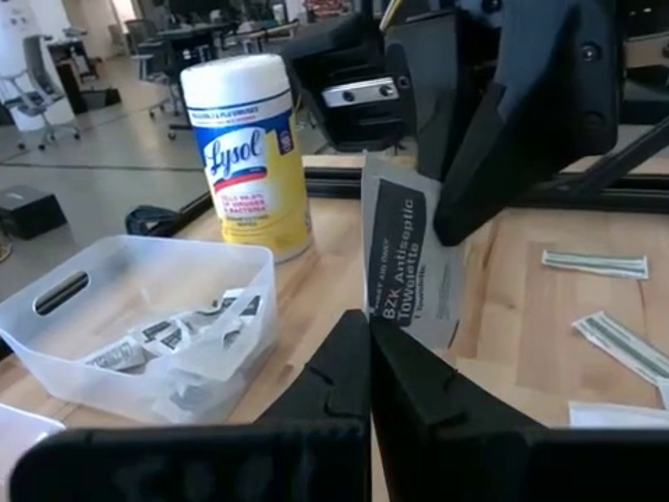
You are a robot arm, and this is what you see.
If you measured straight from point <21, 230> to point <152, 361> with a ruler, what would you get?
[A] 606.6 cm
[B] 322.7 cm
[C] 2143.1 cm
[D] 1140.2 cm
B
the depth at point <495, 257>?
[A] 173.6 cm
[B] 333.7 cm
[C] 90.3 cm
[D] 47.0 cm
D
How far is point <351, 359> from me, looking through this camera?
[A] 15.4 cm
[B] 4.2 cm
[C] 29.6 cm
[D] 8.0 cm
D
